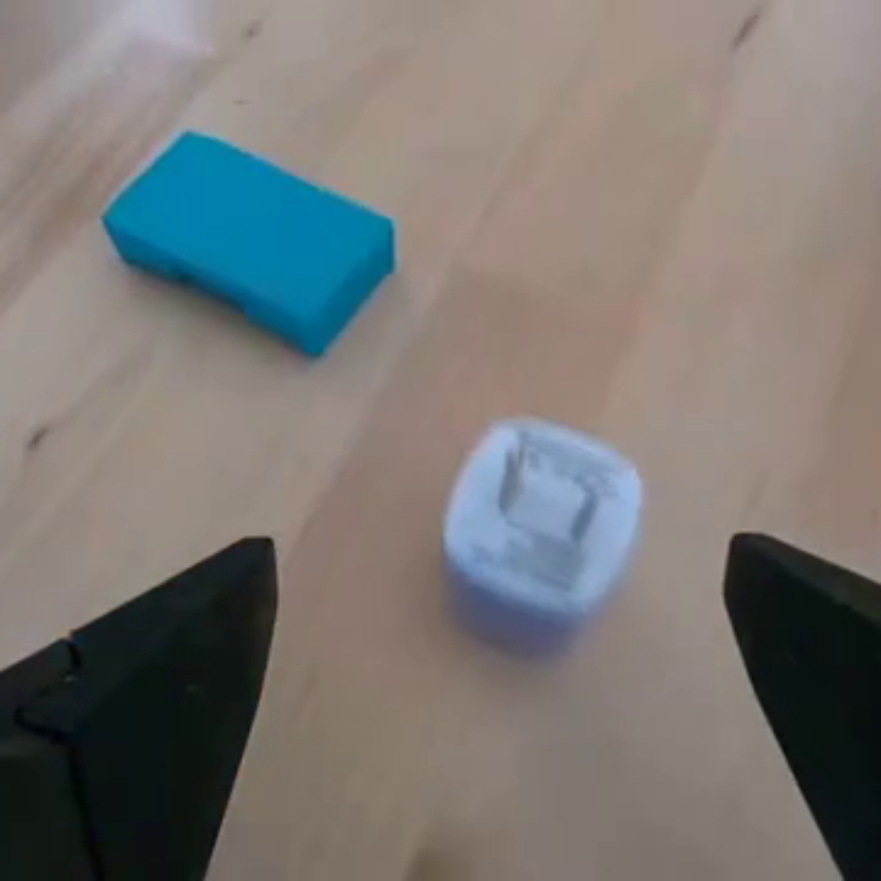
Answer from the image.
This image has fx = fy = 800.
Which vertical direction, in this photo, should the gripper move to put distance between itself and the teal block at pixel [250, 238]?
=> down
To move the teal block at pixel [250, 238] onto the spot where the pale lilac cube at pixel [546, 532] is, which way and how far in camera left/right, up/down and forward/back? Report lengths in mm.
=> right: 61 millimeters / down: 61 millimeters / back: 57 millimeters
